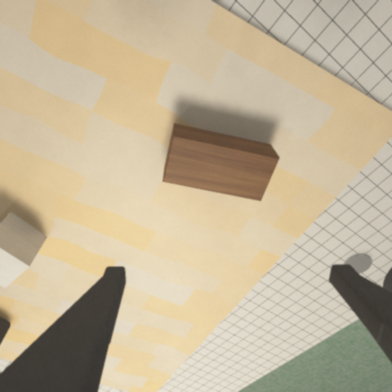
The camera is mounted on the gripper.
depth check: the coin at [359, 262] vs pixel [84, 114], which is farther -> The coin at [359, 262]
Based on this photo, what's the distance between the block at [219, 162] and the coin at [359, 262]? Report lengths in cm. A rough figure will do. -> 18cm
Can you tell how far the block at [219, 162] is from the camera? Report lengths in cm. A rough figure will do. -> 20cm
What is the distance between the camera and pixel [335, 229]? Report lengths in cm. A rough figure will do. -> 27cm
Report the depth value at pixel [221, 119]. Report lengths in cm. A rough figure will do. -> 21cm
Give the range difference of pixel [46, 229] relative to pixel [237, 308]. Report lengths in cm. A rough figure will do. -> -7cm
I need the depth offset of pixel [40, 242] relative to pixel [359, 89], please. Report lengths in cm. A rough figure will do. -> 4cm
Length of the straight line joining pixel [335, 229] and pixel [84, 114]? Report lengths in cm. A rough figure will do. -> 23cm
